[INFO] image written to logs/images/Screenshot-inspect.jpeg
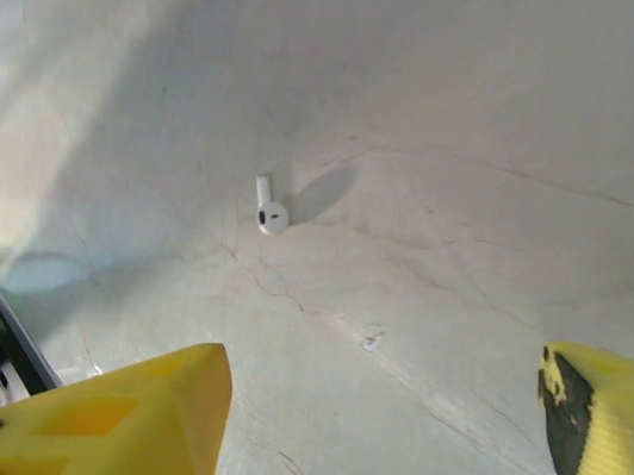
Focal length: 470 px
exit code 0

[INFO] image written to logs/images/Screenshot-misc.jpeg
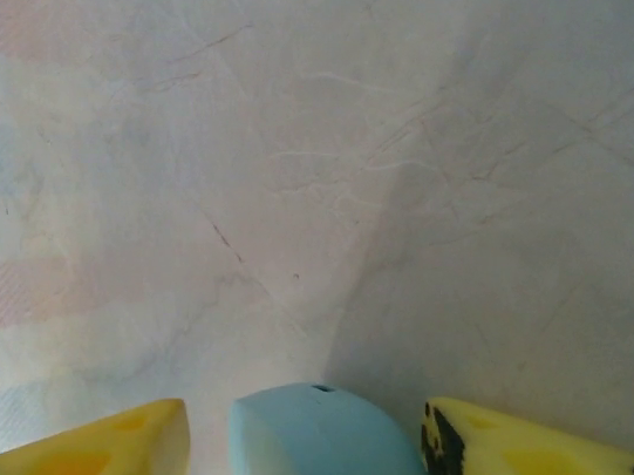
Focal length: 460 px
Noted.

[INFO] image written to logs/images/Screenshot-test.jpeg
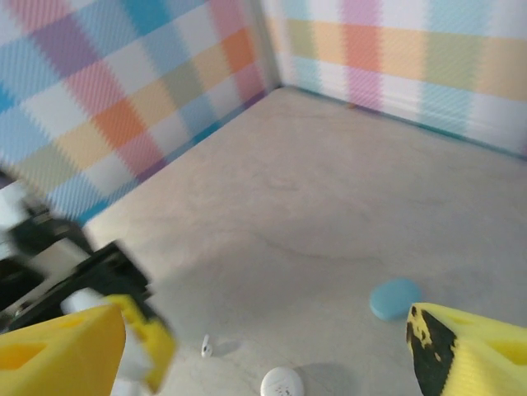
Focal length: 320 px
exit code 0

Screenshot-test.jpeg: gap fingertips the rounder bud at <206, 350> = 38.2 cm
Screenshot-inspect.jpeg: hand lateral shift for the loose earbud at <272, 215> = left 5.0 cm
